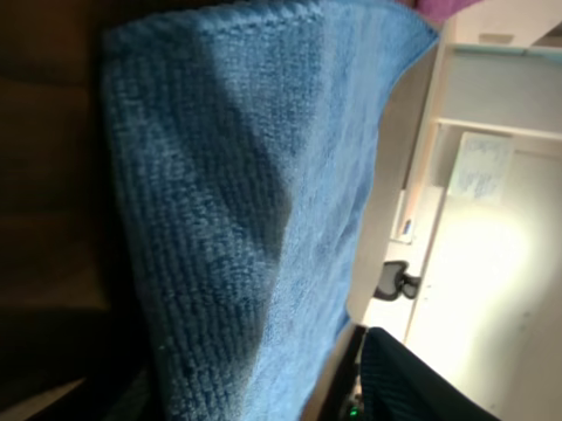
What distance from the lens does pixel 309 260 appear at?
0.203 m

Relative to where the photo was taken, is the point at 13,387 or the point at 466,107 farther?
the point at 466,107

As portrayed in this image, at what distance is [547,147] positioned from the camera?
137.74 inches

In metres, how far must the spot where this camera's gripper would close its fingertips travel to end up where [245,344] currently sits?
0.007

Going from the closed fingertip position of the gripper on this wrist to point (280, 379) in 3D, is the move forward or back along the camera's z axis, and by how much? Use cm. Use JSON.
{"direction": "forward", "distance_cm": 12.2}

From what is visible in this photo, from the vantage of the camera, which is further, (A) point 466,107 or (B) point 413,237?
(B) point 413,237

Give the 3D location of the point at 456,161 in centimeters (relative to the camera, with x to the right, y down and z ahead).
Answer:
(168.5, -47.0, 374.1)

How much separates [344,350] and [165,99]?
1.904 ft

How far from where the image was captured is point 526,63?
330.0 cm

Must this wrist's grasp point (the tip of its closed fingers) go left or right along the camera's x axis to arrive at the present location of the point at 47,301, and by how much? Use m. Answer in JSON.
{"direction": "left", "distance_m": 0.034}

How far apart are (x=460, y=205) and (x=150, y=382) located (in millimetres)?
4100

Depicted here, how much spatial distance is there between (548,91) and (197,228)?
4050 mm

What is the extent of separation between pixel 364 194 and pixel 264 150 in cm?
21.9

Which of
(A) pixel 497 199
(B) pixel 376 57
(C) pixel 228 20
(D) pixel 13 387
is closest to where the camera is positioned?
(D) pixel 13 387

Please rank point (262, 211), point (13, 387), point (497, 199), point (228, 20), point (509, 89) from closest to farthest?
point (13, 387) < point (228, 20) < point (262, 211) < point (509, 89) < point (497, 199)

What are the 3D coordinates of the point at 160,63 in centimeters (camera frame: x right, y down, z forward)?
(-2.1, -2.6, 6.7)

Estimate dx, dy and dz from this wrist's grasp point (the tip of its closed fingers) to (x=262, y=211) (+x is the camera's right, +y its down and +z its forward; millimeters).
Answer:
(0, -34, 7)

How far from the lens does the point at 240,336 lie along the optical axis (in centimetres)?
9.8

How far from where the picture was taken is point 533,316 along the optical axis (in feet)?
11.771

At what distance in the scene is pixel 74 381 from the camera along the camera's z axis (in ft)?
0.238

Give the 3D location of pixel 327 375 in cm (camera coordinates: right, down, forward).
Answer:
(5.4, 19.6, 45.0)

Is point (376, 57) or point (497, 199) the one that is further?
point (497, 199)

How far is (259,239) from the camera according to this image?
101 mm

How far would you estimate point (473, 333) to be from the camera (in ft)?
12.394

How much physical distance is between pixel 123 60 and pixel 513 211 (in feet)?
13.754

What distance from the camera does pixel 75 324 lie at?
6.9 cm

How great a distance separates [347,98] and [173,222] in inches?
5.50
